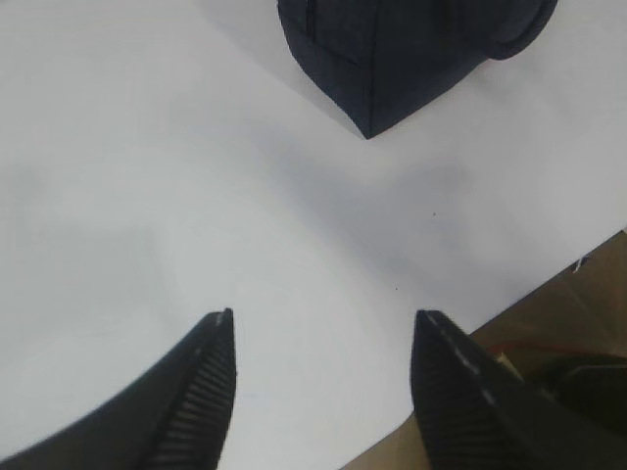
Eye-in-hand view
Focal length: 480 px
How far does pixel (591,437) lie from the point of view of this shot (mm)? 68 mm
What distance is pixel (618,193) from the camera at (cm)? 41.8 cm
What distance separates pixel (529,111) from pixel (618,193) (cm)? 10.4 cm
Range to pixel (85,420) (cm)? 7.4 cm
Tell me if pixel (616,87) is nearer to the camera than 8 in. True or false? false
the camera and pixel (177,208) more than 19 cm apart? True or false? true
